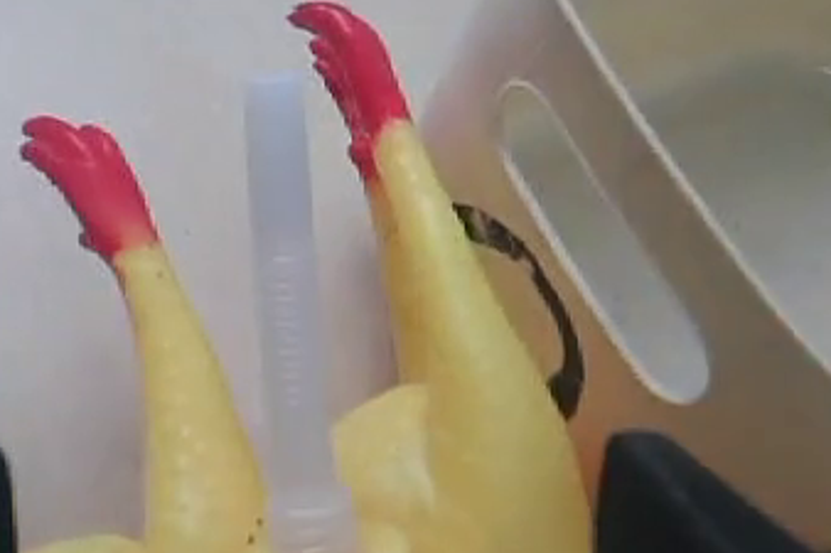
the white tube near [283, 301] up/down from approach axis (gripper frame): Down: 2.6 centimeters.
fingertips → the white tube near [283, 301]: 11.0 centimeters.
